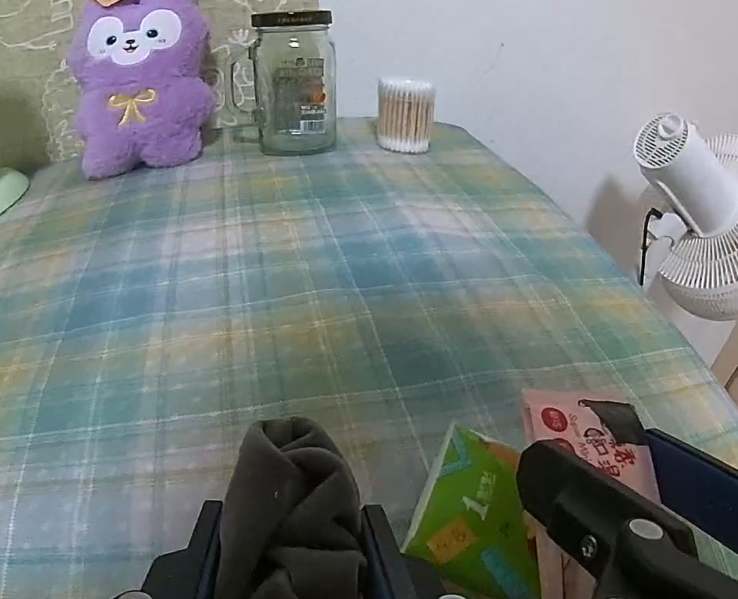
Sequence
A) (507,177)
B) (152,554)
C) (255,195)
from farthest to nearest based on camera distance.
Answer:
(507,177) > (255,195) > (152,554)

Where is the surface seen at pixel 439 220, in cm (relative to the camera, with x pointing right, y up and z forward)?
(5.1, 5.7, 33.3)

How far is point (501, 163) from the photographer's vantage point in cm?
46.2

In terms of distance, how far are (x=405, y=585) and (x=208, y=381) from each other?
144 mm

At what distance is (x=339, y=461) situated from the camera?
0.332 ft

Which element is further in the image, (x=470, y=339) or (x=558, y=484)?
(x=470, y=339)

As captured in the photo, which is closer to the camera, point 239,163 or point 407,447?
point 407,447

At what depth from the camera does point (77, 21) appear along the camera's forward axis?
380 mm

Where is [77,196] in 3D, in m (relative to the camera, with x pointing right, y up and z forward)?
(-0.257, 0.106, 0.366)

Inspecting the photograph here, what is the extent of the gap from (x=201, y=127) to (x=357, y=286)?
0.924ft

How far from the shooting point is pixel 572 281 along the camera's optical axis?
287mm

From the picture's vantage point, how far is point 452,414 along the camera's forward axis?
0.191 meters

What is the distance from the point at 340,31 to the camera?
1.563 ft

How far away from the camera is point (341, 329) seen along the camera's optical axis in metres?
0.230

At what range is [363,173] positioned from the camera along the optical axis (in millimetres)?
399

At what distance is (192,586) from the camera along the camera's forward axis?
0.232ft

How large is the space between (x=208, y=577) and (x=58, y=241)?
12.45 inches

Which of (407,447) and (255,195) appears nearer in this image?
(407,447)

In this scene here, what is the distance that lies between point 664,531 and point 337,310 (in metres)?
0.192

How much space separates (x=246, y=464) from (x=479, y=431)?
0.116 meters

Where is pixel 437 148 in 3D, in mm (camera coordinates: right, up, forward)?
(74, 159, 477)

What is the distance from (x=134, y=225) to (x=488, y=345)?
25.5 centimetres

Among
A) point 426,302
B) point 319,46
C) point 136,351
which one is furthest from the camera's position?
point 319,46
